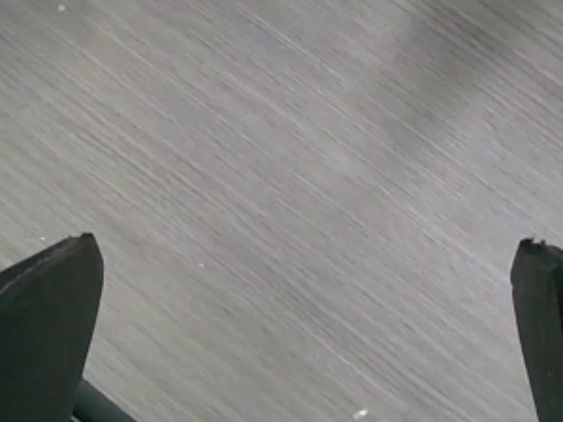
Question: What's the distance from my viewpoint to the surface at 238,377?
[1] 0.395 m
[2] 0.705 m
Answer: [1]

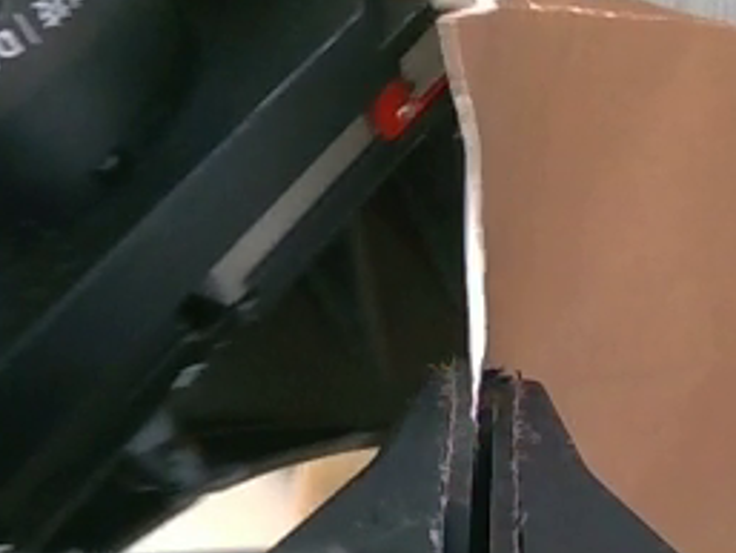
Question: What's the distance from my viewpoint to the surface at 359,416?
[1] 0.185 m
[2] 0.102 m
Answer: [1]

